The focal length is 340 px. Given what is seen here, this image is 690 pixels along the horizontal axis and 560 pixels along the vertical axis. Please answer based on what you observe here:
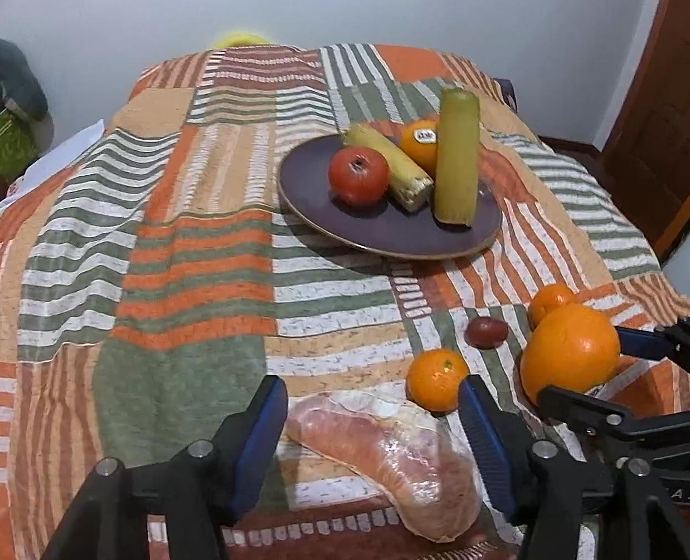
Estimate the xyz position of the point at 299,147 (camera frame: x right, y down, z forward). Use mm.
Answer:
(-44, -124, 303)

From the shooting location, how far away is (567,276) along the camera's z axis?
10.00 inches

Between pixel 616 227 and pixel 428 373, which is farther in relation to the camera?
pixel 616 227

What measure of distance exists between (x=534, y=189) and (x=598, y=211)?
92 millimetres

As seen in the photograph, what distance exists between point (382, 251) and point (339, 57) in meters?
0.502

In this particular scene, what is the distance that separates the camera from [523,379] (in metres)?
0.170

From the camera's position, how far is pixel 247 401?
0.166 metres

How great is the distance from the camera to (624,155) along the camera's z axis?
4.805 feet

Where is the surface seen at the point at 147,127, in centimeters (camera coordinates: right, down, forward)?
(-25.8, -19.7, 35.7)

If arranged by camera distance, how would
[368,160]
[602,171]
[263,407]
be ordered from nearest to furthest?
1. [263,407]
2. [368,160]
3. [602,171]

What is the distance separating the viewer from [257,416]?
0.298 feet

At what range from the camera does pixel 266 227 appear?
0.825 feet

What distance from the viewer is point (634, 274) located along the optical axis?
263 mm

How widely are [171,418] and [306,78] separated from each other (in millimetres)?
500

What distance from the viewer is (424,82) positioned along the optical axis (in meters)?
0.467

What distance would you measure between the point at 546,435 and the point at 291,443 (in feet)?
0.475

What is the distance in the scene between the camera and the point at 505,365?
0.189m

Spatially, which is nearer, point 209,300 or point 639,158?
point 209,300

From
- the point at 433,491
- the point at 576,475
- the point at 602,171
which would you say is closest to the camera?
the point at 576,475

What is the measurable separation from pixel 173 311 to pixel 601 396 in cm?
29.5

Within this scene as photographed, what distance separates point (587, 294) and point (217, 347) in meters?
0.291

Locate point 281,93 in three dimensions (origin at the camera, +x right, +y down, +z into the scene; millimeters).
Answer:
(-96, -271, 440)
